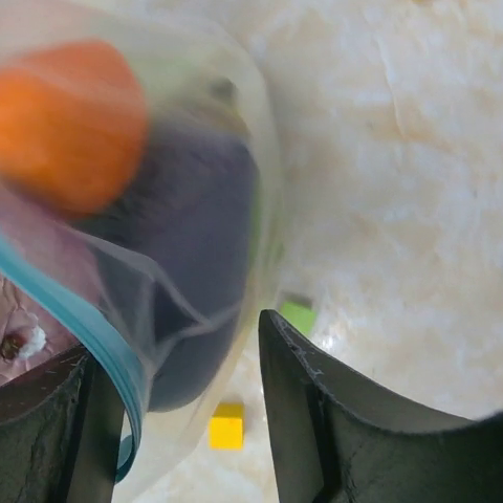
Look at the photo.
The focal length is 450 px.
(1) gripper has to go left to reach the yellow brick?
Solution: No
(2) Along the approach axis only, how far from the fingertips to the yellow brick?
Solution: About 4.1 centimeters
